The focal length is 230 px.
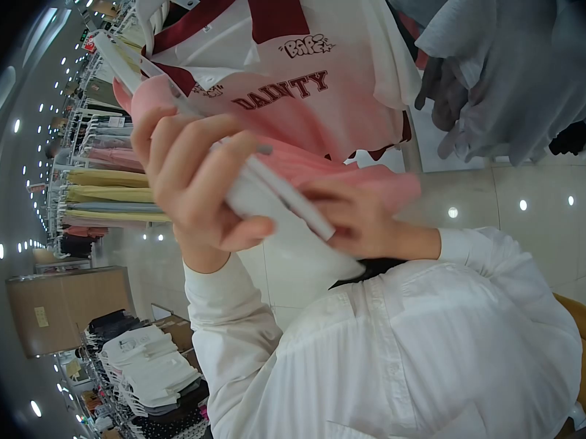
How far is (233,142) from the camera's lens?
0.107 m

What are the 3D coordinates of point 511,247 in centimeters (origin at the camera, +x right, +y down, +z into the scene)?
(31.9, 3.7, 21.0)

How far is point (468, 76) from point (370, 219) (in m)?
0.248

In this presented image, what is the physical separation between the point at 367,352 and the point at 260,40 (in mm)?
349

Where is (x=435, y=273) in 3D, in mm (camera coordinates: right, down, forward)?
(146, 55, 194)

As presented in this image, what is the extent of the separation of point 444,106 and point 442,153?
8.26 inches

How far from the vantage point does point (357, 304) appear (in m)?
0.226

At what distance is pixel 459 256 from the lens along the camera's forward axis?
0.768 feet

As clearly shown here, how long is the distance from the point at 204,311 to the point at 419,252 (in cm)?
28.5

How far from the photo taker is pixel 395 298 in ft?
0.664

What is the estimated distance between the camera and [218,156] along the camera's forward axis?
0.104 meters

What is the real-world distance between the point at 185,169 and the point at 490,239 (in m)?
0.360

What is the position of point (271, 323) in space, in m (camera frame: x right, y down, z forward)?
(-0.036, 0.163, 0.328)

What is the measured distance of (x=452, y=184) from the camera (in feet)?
3.907

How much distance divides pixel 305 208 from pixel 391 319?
14.4 cm

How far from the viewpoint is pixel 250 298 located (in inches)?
12.12

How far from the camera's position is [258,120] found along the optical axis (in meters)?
0.440

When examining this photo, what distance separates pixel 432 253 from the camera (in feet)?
0.802
